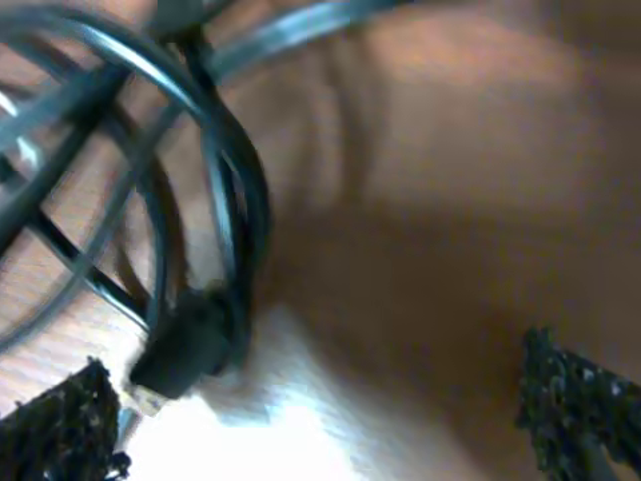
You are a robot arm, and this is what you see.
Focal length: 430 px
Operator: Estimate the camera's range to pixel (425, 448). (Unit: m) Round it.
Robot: about 0.11 meters
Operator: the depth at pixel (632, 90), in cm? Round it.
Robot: about 10 centimeters
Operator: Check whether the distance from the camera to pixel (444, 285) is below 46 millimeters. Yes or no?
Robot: no
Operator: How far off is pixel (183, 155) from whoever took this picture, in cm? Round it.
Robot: about 11 centimeters
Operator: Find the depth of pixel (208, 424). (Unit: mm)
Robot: about 115 millimeters
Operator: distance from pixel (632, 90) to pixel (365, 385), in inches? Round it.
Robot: about 4 inches
